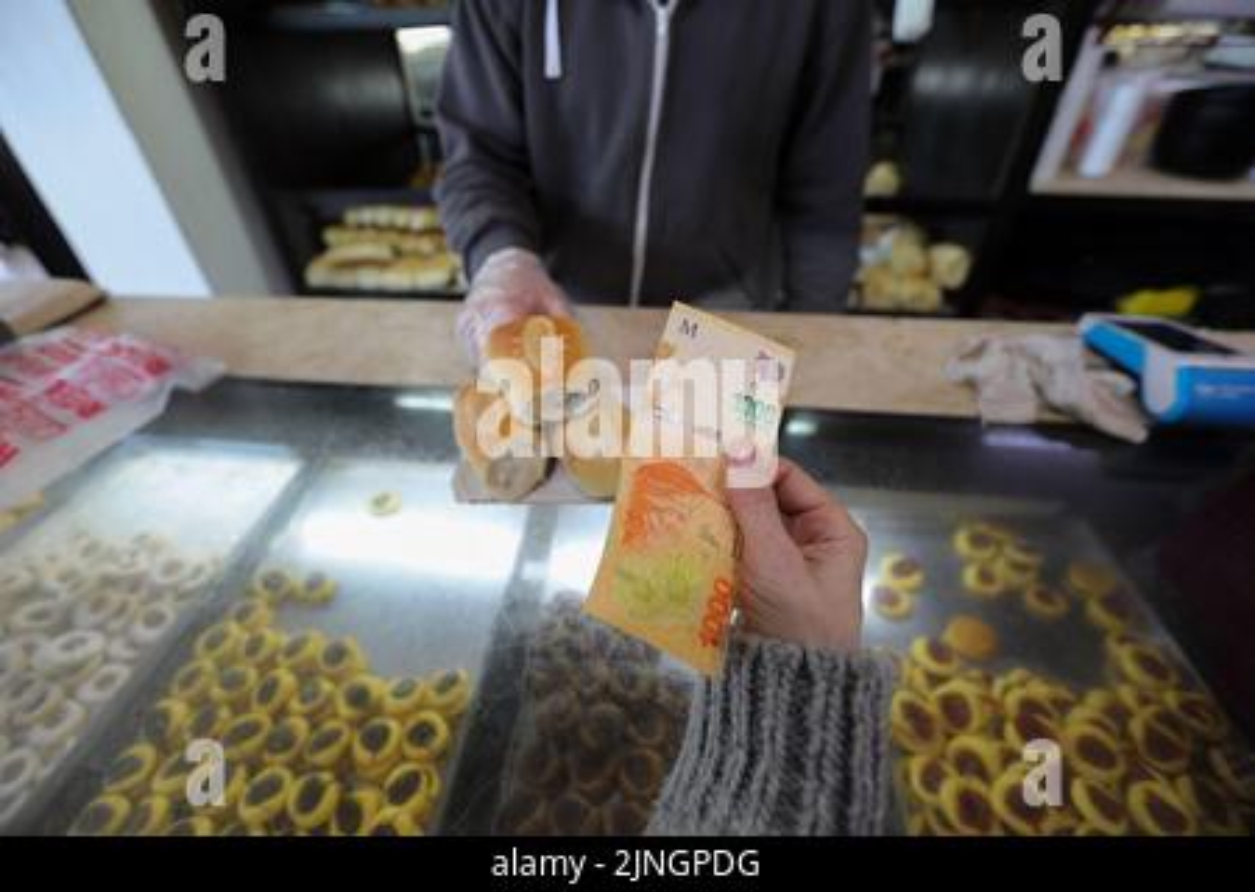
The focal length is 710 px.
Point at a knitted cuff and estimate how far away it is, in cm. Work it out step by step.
Location: (785, 745)
Opposite edges: (656, 806), (891, 695)
Apparent size = sqrt((891 - 656)^2 + (806 - 695)^2) = 260 px
Physical size: about 10.7 cm
Depth = focal length * physical size / apparent size = 710 * 10.7 / 260 = 29.2 cm
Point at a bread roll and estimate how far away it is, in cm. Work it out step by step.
Location: (486, 436)
Opposite edges: (461, 388), (528, 491)
Apparent size = sqrt((528 - 461)^2 + (491 - 388)^2) = 123 px
Physical size: about 7.6 cm
Depth = focal length * physical size / apparent size = 710 * 7.6 / 123 = 43.9 cm
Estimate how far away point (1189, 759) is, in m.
0.349
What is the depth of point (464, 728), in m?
0.374
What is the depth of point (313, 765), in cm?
37.8
